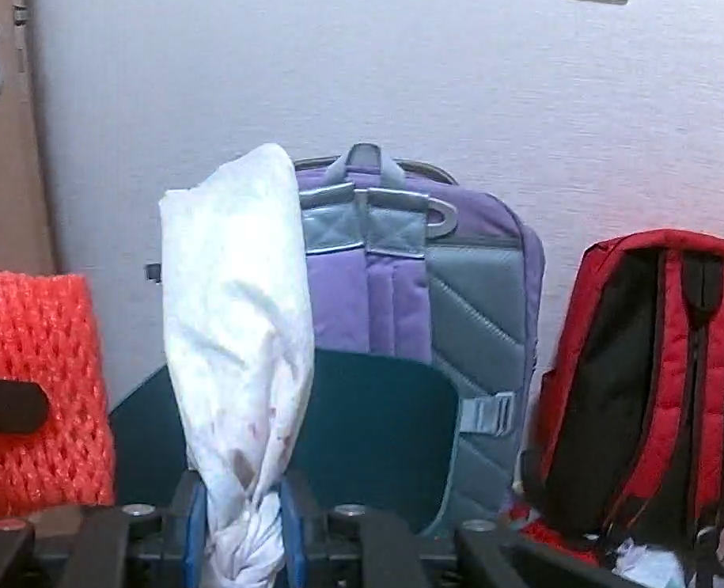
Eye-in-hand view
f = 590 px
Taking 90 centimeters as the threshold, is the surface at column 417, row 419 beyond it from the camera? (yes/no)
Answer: No
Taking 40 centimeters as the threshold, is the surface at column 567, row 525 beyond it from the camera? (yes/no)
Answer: Yes
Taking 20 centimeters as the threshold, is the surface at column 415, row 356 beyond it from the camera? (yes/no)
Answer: Yes
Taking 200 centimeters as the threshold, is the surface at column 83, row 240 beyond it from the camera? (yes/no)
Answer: No
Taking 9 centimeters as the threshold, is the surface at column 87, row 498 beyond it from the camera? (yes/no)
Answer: Yes
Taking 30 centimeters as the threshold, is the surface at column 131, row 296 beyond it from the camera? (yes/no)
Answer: Yes
